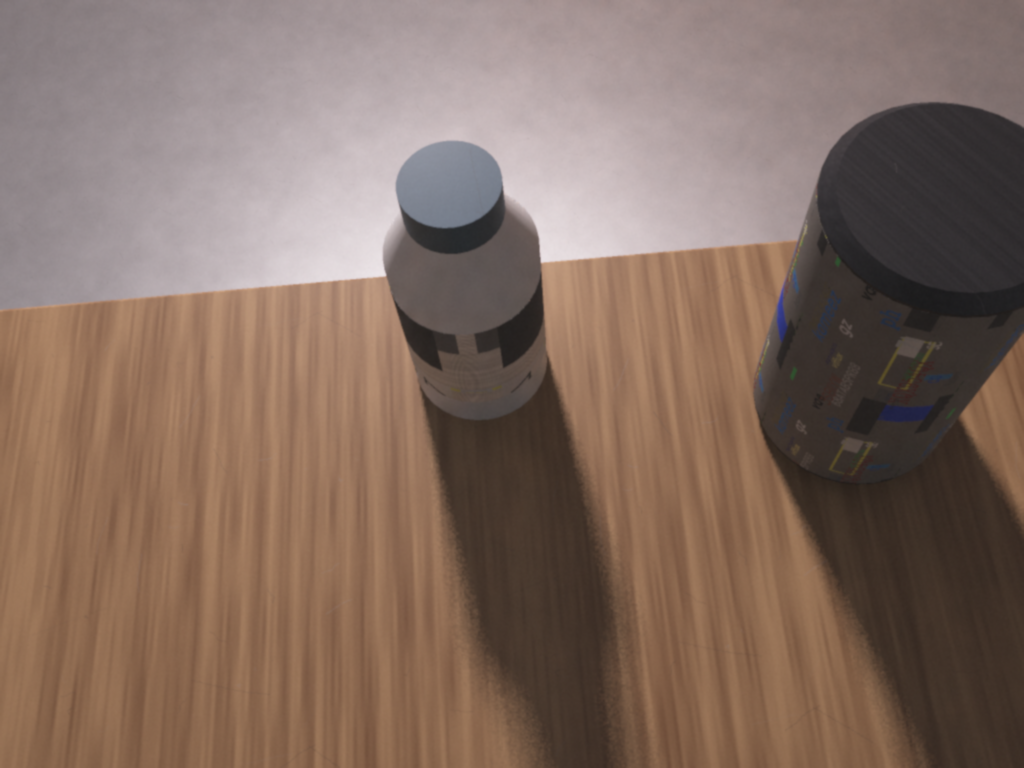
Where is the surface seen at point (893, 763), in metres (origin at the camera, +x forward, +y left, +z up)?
(0.322, -0.116, -0.115)

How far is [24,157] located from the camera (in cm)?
162.9

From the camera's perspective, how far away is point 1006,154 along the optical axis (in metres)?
0.271

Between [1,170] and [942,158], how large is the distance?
1.638m

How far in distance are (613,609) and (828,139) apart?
135.3cm

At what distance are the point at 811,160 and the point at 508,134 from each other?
44.6 centimetres

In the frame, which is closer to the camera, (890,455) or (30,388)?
(890,455)

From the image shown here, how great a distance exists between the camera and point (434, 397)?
0.378m

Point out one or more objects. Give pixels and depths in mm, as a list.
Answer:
- bottle (466, 282): 308 mm

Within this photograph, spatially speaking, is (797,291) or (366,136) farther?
(366,136)

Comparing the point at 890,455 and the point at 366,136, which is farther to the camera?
the point at 366,136

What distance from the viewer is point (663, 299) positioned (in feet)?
1.308

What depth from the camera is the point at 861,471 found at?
0.347 m

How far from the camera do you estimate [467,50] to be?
1673 mm

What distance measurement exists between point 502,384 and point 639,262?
0.276 feet

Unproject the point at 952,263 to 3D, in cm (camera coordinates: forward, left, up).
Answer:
(25.8, -10.7, 2.9)

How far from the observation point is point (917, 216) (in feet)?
0.867

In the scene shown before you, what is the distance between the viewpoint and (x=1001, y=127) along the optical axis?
10.82 inches
